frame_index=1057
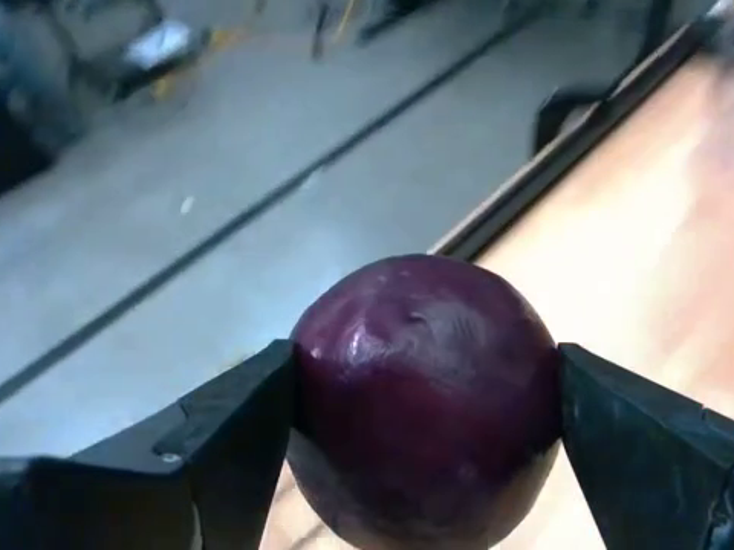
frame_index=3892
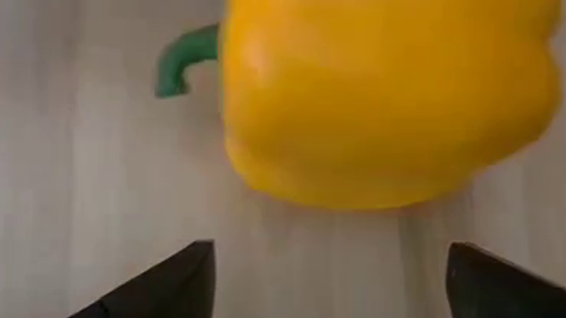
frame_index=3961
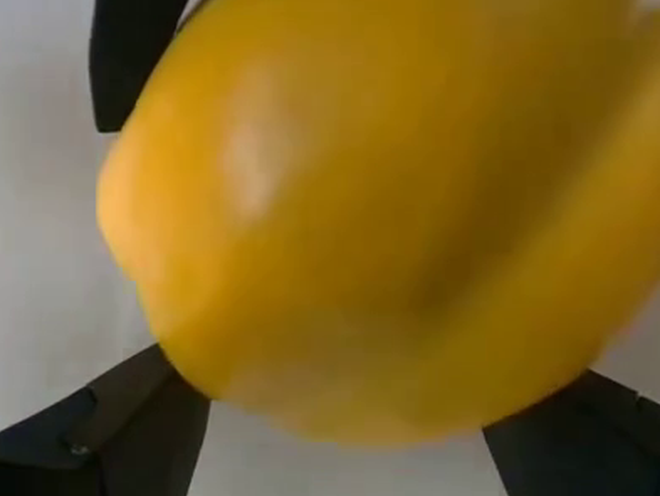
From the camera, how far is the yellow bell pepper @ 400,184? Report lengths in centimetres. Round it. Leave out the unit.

6

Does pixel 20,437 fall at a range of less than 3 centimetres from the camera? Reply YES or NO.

NO

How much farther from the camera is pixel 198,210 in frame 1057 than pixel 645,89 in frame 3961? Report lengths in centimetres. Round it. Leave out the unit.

191

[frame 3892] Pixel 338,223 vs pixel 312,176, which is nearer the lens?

pixel 312,176

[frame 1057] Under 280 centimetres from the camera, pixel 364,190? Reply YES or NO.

YES

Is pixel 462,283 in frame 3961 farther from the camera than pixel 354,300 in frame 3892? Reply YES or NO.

NO

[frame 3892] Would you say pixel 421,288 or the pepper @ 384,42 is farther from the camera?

pixel 421,288

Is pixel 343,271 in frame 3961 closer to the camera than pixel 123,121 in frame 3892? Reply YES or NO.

YES

